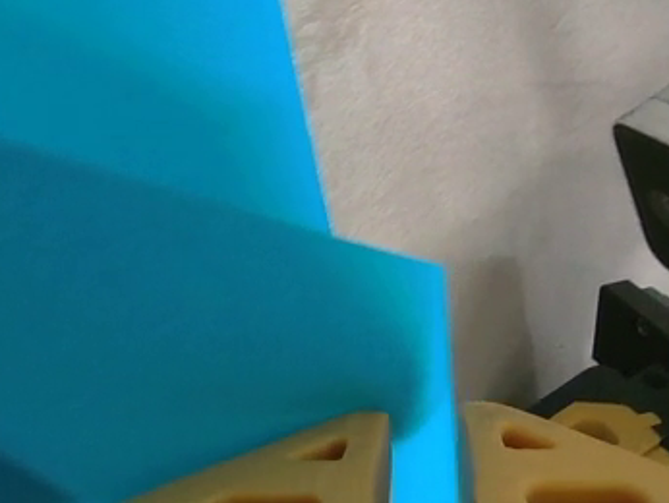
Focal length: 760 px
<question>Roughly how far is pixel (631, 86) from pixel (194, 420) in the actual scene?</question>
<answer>approx 18.8 centimeters</answer>
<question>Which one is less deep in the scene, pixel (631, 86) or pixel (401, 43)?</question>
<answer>Pixel (401, 43).</answer>
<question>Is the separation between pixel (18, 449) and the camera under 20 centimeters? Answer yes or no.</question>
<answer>yes</answer>
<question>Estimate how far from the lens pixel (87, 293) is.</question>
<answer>Roughly 8.1 centimeters.</answer>
